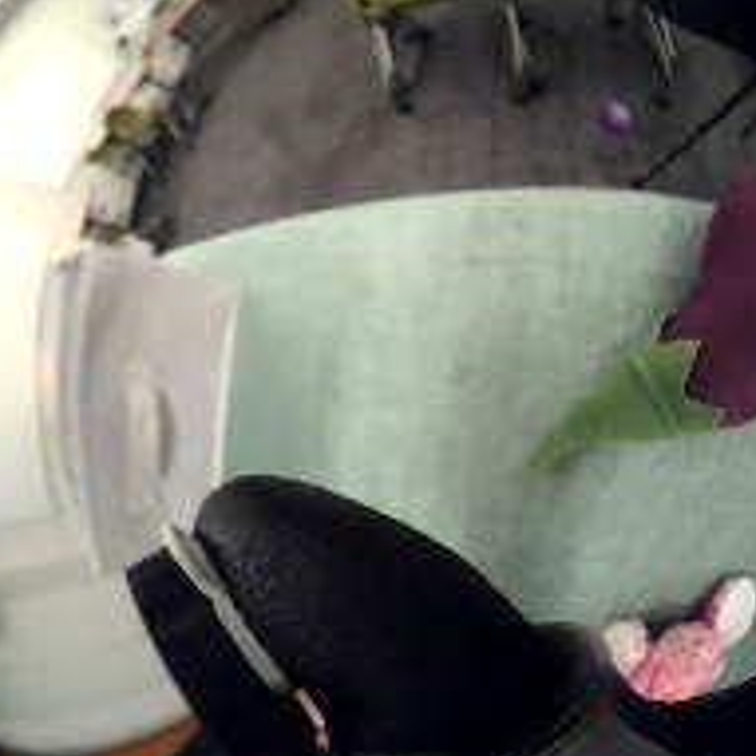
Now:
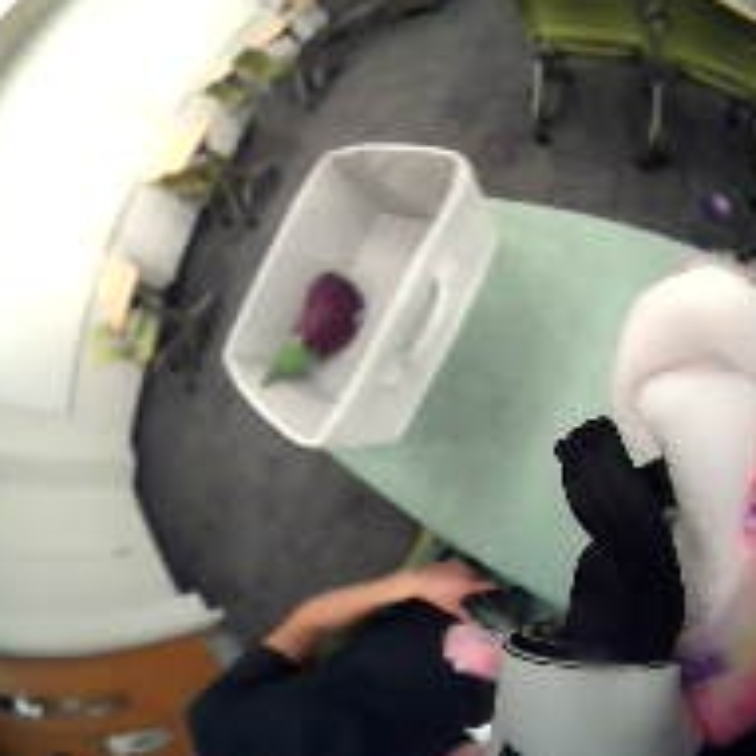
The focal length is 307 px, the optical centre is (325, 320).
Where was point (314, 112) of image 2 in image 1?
[194, 150]
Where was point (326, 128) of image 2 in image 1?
[206, 163]
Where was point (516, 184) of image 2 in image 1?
[385, 167]
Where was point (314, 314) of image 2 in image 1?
hidden
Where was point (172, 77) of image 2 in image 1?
[53, 155]
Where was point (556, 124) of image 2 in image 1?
[418, 88]
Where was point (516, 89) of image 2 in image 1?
[372, 64]
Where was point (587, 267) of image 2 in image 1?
[356, 303]
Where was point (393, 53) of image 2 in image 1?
[253, 67]
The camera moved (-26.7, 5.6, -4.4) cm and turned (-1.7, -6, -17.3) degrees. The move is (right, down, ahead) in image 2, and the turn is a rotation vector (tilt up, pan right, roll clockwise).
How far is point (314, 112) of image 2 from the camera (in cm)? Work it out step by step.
Same point in image 1: (194, 150)
Lens distortion: too large to triangulate
Estimated depth: about 210.2 cm
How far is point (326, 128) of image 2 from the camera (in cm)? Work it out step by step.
Same point in image 1: (206, 163)
Lens distortion: too large to triangulate
Estimated depth: about 195.2 cm
